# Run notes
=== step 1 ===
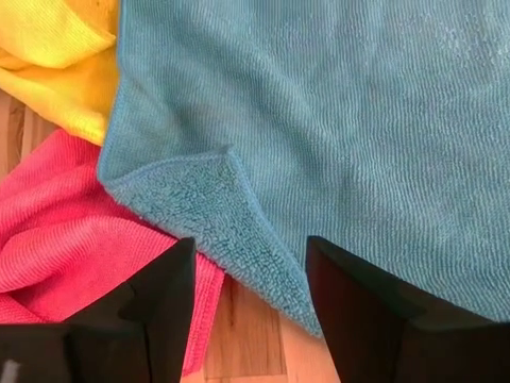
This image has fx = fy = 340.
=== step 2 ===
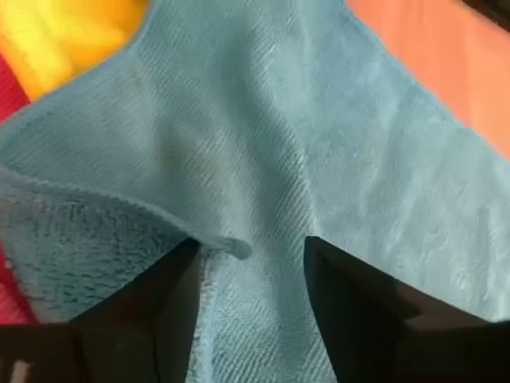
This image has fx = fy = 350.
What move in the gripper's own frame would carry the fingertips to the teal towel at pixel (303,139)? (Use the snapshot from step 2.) 0.031 metres right / 0.020 metres up / 0.077 metres forward
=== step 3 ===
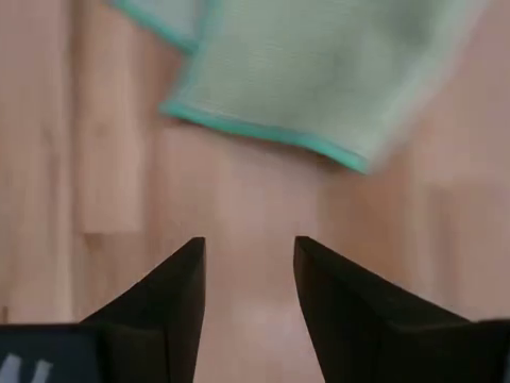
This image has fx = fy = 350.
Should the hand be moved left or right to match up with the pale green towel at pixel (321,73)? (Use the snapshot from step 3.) right
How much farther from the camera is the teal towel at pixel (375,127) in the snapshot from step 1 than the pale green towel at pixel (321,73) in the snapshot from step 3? 0.035 metres
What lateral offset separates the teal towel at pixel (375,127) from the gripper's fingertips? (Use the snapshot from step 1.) 0.075 metres right
